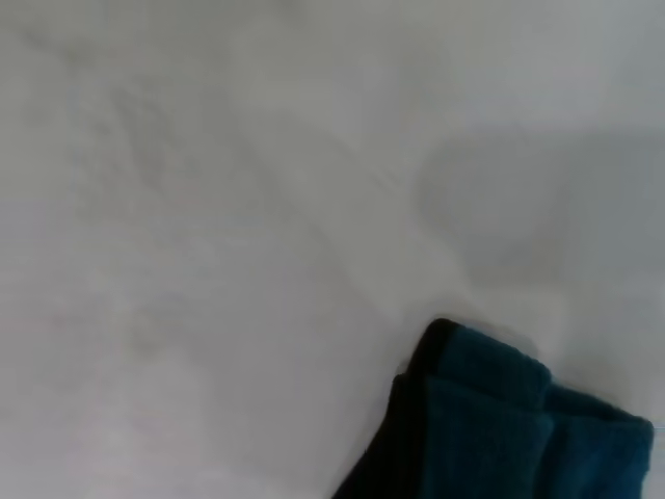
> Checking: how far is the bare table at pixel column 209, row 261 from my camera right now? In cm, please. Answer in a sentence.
From the lens, the bare table at pixel column 209, row 261 is about 20.0 cm away.
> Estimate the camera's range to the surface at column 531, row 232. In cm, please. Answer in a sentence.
The distance from the camera to the surface at column 531, row 232 is 21.8 cm.
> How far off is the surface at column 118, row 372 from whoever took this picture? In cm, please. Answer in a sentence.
The picture puts the surface at column 118, row 372 at a depth of 19.6 cm.
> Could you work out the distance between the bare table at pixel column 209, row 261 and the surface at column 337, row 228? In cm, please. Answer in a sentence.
The bare table at pixel column 209, row 261 and the surface at column 337, row 228 are 4.3 cm apart.
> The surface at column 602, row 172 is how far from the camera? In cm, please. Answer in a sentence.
The estimated depth of the surface at column 602, row 172 from the camera is 22.5 cm.
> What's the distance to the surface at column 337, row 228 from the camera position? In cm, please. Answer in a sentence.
The picture puts the surface at column 337, row 228 at a depth of 20.7 cm.
